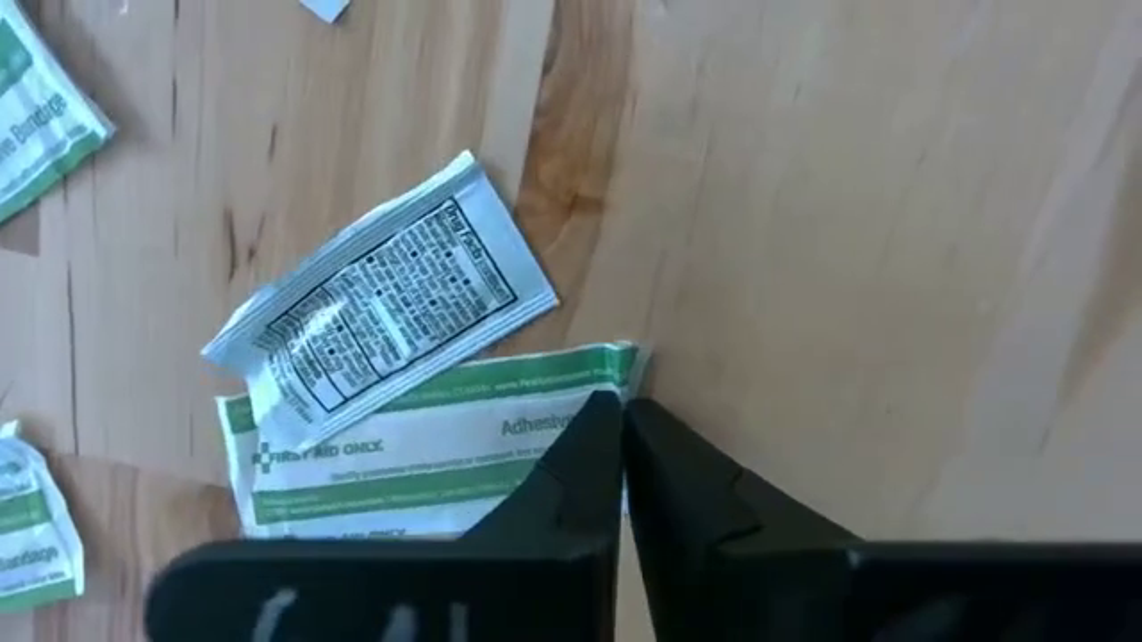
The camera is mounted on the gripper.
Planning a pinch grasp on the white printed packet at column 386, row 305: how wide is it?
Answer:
~2.9 cm.
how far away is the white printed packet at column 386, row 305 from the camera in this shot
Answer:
~10.0 cm.
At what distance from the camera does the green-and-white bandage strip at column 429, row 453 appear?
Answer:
~10.4 cm.
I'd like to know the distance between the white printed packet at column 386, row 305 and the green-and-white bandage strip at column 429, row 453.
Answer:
~2.8 cm.
